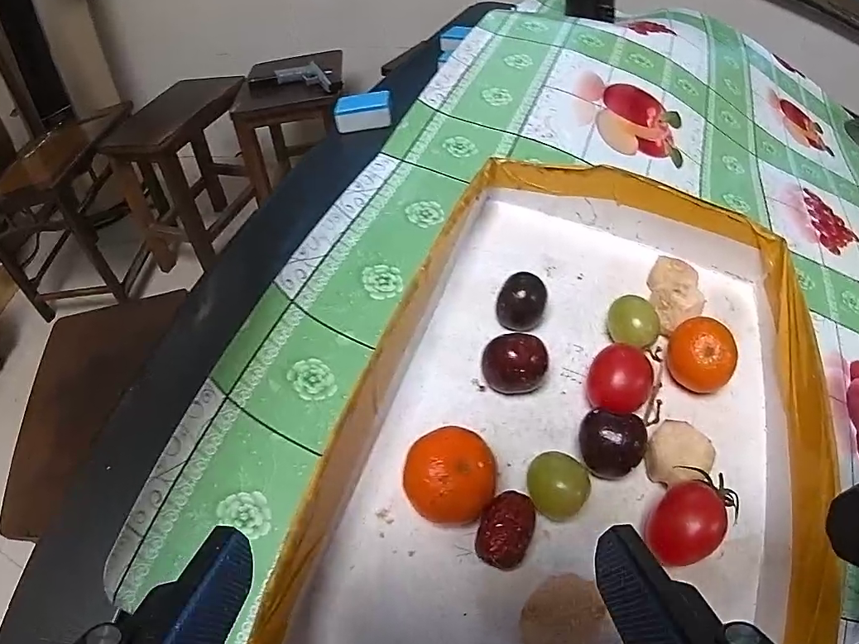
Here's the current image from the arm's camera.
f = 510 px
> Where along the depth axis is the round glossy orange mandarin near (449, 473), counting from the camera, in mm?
About 179mm from the camera.
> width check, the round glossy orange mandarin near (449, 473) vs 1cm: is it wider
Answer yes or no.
yes
